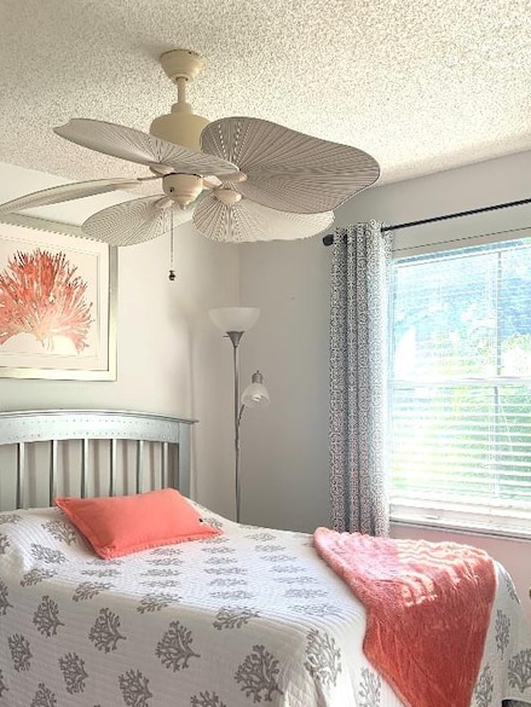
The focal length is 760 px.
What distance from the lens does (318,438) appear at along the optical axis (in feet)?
14.6

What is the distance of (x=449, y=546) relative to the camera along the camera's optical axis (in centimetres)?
307

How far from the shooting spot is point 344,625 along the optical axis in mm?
2148

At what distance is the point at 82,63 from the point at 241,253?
236 centimetres

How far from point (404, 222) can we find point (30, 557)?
259 centimetres

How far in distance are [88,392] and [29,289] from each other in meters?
0.63

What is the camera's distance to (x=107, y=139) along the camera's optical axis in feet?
6.35

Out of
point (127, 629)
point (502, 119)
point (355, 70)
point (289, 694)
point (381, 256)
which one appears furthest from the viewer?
point (381, 256)

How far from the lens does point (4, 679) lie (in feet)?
8.76

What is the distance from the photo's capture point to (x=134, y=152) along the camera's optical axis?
6.69 ft

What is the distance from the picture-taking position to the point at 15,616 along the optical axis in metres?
2.67

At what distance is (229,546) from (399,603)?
1121 millimetres

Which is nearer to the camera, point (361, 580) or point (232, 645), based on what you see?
point (232, 645)

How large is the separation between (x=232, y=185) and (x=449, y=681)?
172 cm

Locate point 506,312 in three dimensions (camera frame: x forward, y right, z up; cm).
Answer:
(378, 117, 20)

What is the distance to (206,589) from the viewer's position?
251 cm

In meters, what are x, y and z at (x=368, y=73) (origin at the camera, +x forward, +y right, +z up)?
(2.82, 0.37, 1.01)

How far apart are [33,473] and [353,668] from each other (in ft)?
7.05

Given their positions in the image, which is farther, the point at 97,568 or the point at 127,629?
the point at 97,568

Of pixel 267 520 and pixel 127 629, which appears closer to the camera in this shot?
pixel 127 629

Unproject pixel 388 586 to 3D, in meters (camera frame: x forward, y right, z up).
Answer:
(2.45, 0.40, -0.76)

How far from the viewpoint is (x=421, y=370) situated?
405 cm

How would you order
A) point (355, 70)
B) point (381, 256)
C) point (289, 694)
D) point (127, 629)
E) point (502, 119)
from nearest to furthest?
point (289, 694), point (127, 629), point (355, 70), point (502, 119), point (381, 256)
